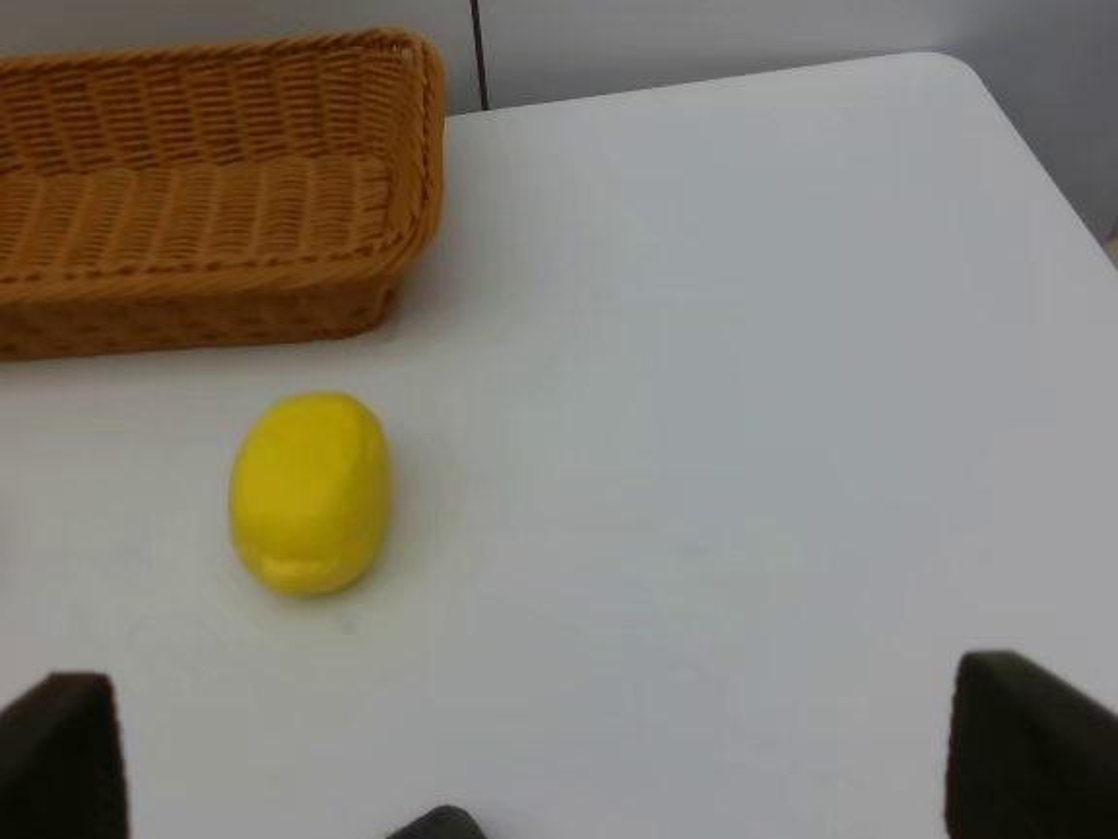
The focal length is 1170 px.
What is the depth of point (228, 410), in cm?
52.9
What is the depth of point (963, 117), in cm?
63.5
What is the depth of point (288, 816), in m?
0.398
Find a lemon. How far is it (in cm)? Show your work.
Pixel: (309, 492)
Edges: (310, 393), (310, 595)
Span in pixels = 595 - 393 = 202 px
Physical span ≈ 7.9 cm
Depth = focal length × physical span / span in pixels = 1170 × 7.9 / 202 = 45.8 cm
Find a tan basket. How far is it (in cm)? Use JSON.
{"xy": [148, 183], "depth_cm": 65.2}
